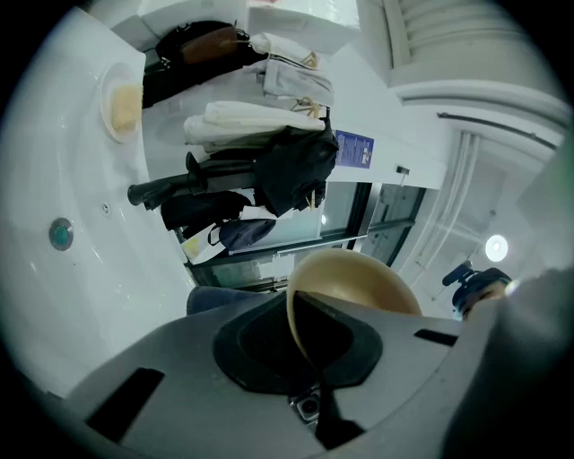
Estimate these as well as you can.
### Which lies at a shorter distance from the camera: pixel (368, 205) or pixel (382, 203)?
pixel (368, 205)

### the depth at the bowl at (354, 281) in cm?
13

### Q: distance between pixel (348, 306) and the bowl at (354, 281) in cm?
6

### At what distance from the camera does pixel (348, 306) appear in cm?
8

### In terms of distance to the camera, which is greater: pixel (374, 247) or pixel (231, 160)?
pixel (374, 247)

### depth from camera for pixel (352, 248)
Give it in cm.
216

